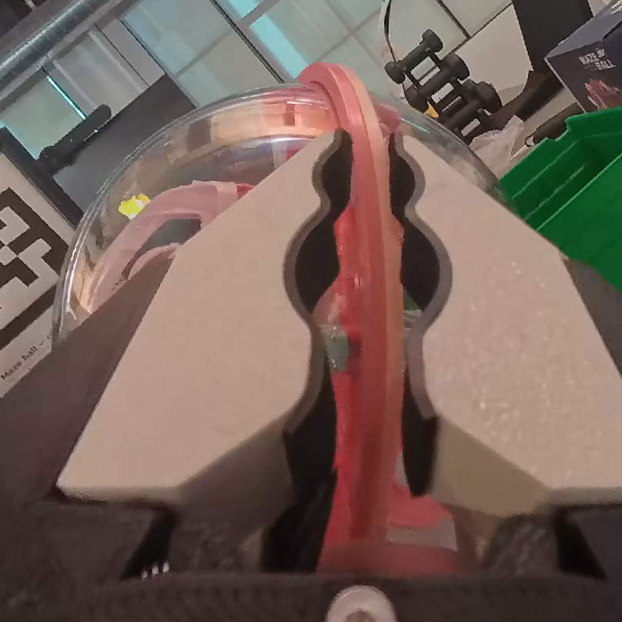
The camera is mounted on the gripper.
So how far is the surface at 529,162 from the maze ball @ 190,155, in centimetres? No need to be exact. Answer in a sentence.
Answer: The direct distance between the surface at 529,162 and the maze ball @ 190,155 works out to 55 centimetres.
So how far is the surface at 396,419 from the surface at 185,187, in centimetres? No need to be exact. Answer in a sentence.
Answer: The direct distance between the surface at 396,419 and the surface at 185,187 works out to 9 centimetres.
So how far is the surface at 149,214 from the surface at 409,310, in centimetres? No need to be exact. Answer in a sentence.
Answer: The direct distance between the surface at 149,214 and the surface at 409,310 works out to 8 centimetres.
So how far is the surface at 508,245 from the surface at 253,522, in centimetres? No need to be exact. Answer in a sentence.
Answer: The direct distance between the surface at 508,245 and the surface at 253,522 works out to 5 centimetres.
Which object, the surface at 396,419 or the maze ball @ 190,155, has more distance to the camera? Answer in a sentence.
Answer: Depth comparison of the surface at 396,419 and the maze ball @ 190,155: the farther is the maze ball @ 190,155.
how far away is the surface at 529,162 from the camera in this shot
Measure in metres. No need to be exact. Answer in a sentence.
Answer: Looking through the camera, the surface at 529,162 is about 0.64 metres away.
